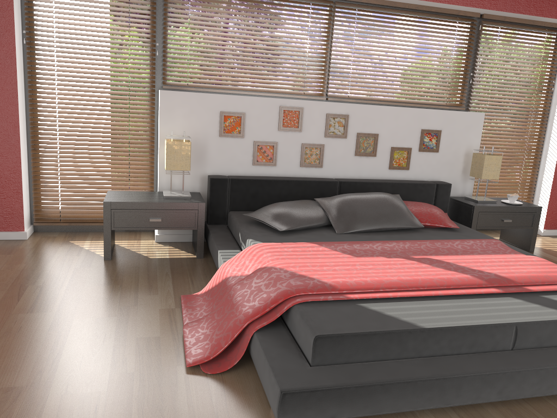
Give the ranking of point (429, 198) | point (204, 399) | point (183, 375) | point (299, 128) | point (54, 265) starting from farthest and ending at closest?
1. point (429, 198)
2. point (299, 128)
3. point (54, 265)
4. point (183, 375)
5. point (204, 399)

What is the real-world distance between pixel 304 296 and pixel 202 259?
156 centimetres

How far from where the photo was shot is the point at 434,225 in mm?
3635

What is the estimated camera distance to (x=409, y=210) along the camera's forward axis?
12.1 feet

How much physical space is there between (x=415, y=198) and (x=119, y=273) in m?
2.54

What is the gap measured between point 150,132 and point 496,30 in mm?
3365

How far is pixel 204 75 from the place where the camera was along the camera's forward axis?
158 inches

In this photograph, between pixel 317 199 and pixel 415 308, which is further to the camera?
pixel 317 199

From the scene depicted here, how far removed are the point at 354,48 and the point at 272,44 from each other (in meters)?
0.75

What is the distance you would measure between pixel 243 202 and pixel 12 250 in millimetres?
1720

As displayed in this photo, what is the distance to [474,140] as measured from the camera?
14.6ft

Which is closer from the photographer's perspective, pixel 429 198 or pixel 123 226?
pixel 123 226

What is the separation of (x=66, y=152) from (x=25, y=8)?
109 centimetres

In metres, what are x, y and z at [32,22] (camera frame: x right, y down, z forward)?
(-1.85, -1.40, 3.63)

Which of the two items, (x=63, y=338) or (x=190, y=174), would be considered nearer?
(x=63, y=338)

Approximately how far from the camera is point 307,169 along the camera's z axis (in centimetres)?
411

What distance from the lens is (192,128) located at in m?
3.79

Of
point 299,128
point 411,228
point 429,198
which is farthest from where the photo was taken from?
point 429,198

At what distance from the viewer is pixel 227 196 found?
3.80 m

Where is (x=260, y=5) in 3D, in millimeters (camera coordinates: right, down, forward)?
(-148, -1706, 4039)

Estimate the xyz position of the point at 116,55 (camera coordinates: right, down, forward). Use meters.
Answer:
(-1.28, -1.21, 3.80)

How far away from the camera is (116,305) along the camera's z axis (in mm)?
2706

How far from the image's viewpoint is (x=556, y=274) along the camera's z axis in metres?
2.62
